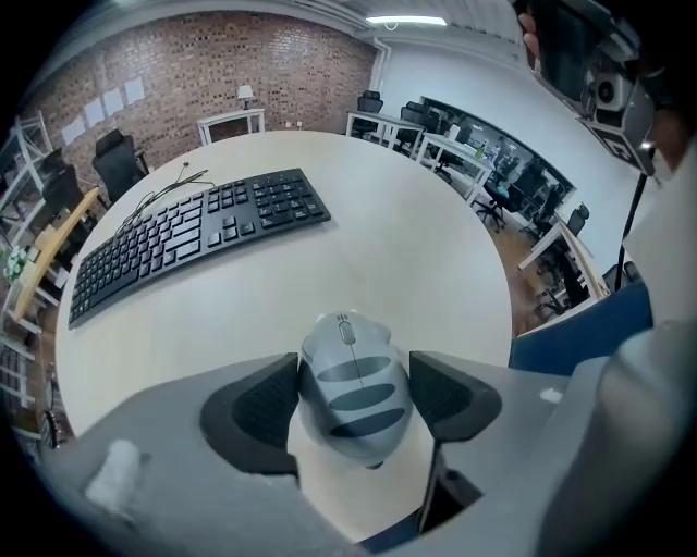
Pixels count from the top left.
quick q: the spot at <365, 212> under 0.1 m from the cam? nope
quick q: the spot at <466, 242> under 0.33 m from the cam? yep
quick q: the spot at <309, 186> under 0.086 m from the cam? nope
quick q: the spot at <211, 235> under 0.06 m from the cam? nope
